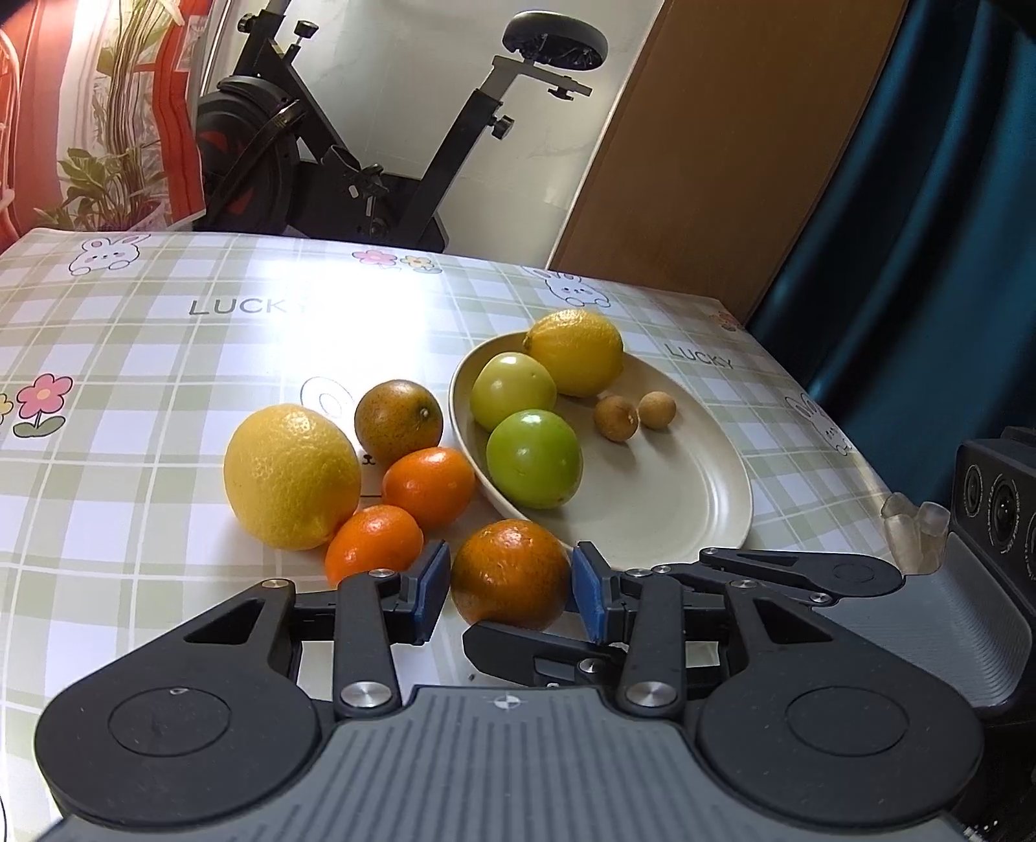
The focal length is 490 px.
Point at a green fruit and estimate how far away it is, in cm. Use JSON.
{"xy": [534, 457], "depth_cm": 21.5}
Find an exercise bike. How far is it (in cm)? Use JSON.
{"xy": [257, 115], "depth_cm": 79.3}
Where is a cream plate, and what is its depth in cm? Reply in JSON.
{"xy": [656, 498], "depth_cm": 27.4}
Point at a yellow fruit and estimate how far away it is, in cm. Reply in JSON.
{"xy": [289, 466], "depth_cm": 15.8}
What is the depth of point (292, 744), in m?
0.048
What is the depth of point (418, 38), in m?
0.895
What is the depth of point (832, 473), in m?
0.376
